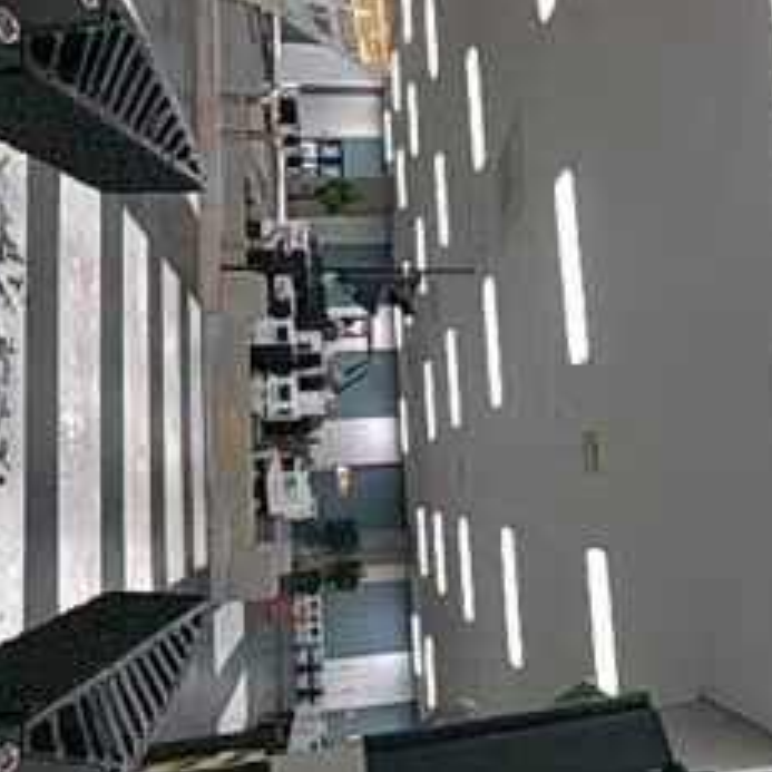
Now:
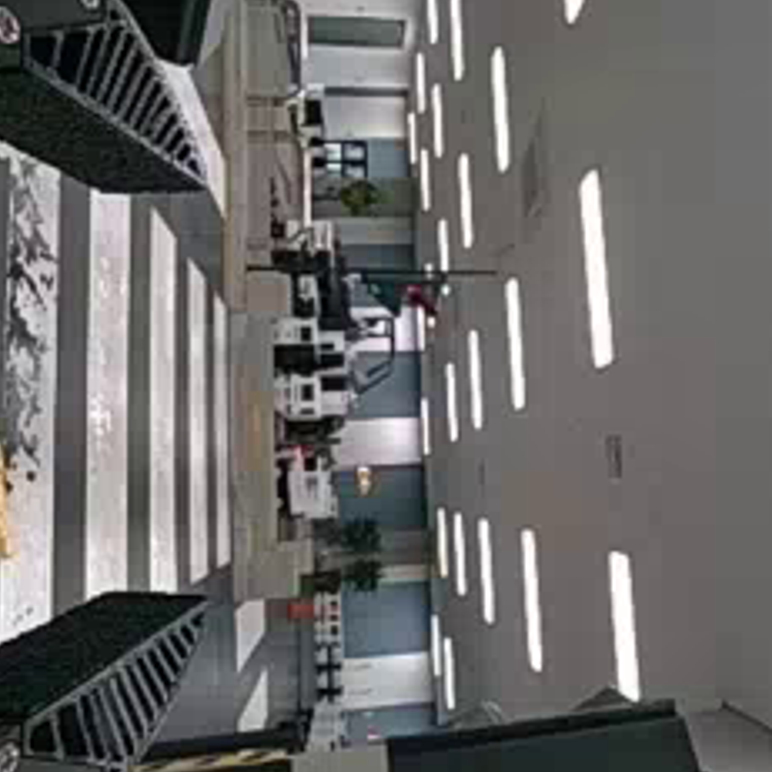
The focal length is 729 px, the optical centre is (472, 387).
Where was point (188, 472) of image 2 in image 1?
[164, 475]
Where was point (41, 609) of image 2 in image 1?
[14, 614]
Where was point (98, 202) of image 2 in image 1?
[67, 202]
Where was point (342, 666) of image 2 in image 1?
[323, 667]
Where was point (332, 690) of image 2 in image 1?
[313, 690]
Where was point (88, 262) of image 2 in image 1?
[58, 263]
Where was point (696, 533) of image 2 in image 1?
[671, 528]
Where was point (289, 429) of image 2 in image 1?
[266, 430]
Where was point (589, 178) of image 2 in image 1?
[564, 177]
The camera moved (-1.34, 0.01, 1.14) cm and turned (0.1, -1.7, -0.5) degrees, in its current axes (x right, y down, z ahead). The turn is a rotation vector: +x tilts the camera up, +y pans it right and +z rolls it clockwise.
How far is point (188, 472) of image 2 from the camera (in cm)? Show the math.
In image 1: (164, 475)
Lens distortion: small
With the camera's turn undone = (164, 475) rotated by (-0.1, 1.7, 0.5) degrees = (188, 473)
Shift in y = 473 − 472 = 1 px, too small to triangulate
Depth by eye ≈ 484.2 cm
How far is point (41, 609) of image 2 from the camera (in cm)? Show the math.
In image 1: (14, 614)
Lens distortion: small
With the camera's turn undone = (14, 614) rotated by (-0.1, 1.7, 0.5) degrees = (41, 607)
Shift in y = 607 − 609 = -2 px, too small to triangulate
Depth by eye ≈ 256.6 cm
